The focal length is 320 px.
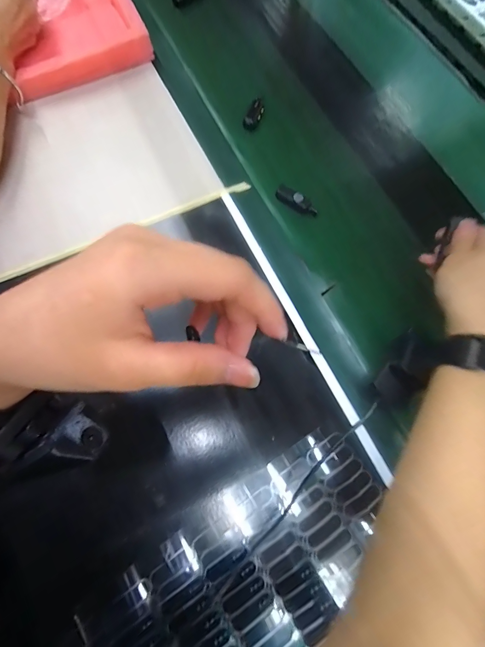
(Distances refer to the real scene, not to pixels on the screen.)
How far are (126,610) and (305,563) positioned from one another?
0.15 metres

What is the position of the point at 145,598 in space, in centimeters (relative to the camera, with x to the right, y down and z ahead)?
(-7.8, 22.2, 26.0)

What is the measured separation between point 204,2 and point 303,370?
0.63 meters

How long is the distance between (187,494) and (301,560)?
0.11m

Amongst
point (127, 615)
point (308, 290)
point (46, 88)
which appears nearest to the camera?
point (127, 615)

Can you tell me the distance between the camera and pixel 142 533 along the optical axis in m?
0.28

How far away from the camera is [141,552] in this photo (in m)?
0.27

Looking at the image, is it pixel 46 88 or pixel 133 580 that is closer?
pixel 133 580

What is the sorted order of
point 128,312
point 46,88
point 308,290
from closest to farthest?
1. point 128,312
2. point 308,290
3. point 46,88

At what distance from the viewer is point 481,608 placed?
0.502ft

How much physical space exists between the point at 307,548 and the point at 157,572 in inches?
4.99

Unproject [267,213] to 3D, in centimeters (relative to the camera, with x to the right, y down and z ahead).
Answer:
(3.0, -13.6, 39.8)

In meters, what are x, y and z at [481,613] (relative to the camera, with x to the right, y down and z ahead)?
(0.113, 0.137, 0.152)

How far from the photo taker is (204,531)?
277 mm

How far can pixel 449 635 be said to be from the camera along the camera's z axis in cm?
15.0

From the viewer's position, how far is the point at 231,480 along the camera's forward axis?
0.29m

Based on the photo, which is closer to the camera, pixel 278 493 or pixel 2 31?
pixel 278 493

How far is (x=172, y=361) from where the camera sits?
12.1 cm

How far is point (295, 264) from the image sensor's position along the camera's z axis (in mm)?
380

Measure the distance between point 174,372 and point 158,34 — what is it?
1.967ft

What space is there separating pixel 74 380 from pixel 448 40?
0.76 meters

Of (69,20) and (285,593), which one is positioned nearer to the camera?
(285,593)

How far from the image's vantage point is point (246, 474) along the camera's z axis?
293mm
